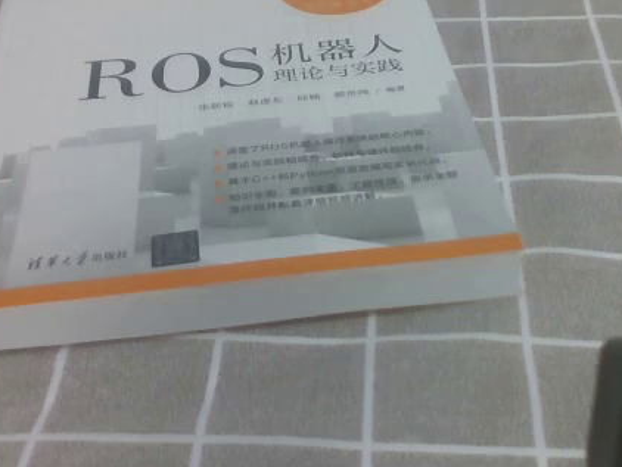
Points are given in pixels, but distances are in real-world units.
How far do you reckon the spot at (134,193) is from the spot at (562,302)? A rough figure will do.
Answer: 14 cm.
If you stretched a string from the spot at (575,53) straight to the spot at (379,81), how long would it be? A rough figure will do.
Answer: 10 cm.
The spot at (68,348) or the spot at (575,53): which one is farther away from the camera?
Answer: The spot at (575,53).
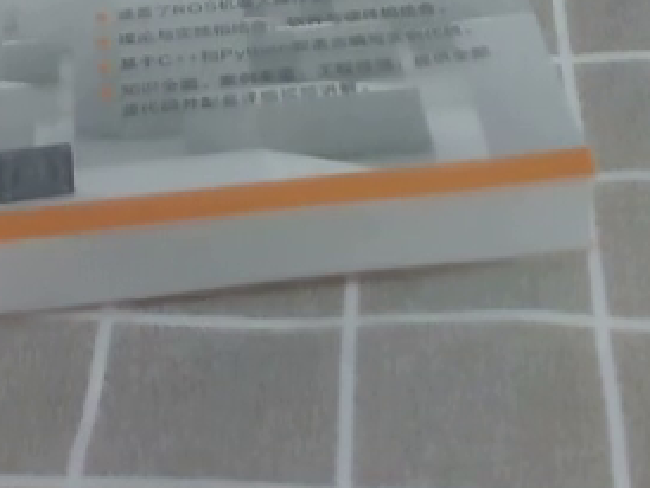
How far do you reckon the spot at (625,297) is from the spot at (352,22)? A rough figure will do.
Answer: 8 cm.
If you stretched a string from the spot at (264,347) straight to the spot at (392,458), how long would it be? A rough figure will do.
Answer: 3 cm.
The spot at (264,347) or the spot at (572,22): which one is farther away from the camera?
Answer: The spot at (572,22).
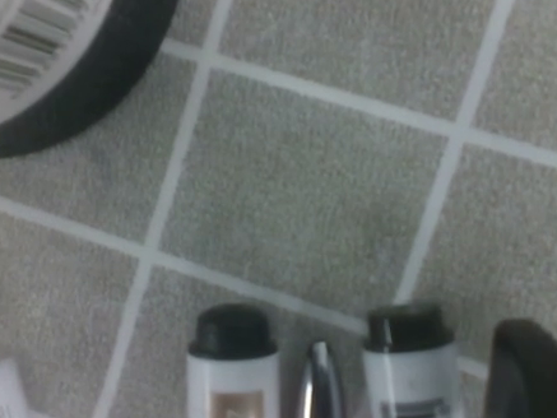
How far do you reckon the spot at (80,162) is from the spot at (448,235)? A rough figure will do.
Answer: 7 cm.
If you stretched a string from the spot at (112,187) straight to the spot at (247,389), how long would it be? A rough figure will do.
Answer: 5 cm.
